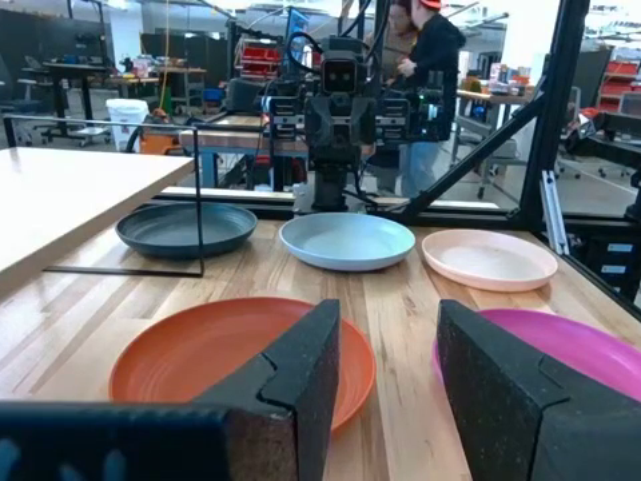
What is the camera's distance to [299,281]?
549mm

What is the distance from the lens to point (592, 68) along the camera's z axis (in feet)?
14.946

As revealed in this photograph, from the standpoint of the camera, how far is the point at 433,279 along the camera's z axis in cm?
55.8

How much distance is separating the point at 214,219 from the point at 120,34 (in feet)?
16.685

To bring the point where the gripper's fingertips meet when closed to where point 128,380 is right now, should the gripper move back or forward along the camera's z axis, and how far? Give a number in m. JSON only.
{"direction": "forward", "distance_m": 0.226}

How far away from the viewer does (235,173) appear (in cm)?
211.4

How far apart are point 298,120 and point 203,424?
1.992 ft

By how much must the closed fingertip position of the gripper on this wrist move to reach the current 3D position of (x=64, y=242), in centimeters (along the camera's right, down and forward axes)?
(-17.2, -1.9, 16.3)

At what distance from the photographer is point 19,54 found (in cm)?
486.7

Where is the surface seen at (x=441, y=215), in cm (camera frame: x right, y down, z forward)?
(21.9, -4.5, 76.9)

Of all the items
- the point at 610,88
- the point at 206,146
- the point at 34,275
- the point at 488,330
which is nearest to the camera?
the point at 488,330

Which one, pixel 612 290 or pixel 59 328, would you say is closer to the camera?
pixel 59 328

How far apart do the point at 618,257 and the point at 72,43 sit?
5.683 m

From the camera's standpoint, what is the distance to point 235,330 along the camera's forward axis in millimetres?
415

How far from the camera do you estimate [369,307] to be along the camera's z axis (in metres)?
0.487

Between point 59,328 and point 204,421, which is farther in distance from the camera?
point 59,328

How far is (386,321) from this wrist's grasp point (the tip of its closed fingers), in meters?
0.365

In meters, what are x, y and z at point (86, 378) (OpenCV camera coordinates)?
(-0.192, 0.114, 0.368)

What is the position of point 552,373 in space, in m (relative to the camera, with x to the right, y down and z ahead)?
(0.036, 0.021, 0.065)

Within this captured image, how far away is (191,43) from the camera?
16.020ft

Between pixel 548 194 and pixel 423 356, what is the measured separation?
456 mm

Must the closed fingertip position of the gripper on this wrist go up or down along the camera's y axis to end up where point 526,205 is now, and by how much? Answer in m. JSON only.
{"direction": "up", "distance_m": 0.083}

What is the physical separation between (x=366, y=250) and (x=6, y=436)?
0.612m

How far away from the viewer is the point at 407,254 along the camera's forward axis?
1.935ft

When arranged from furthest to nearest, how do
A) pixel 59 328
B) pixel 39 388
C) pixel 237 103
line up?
pixel 237 103, pixel 59 328, pixel 39 388

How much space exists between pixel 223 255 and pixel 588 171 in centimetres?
554.8

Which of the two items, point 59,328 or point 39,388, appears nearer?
point 39,388
